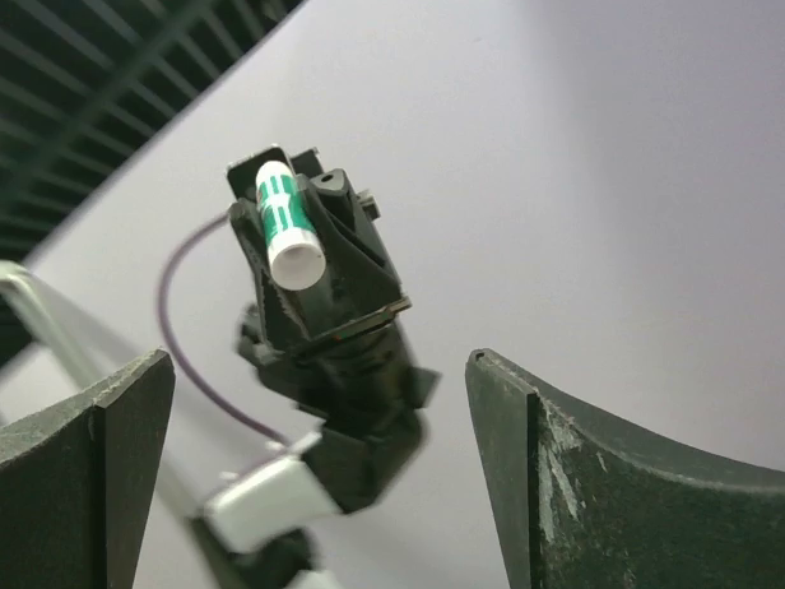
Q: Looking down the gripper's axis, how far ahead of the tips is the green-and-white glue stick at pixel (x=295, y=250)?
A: ~6.4 cm
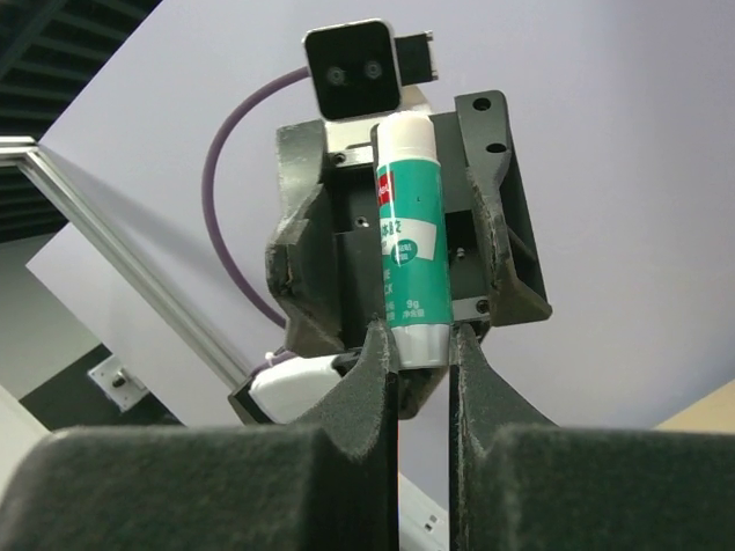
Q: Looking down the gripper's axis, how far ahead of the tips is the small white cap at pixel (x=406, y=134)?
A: ~5.4 cm
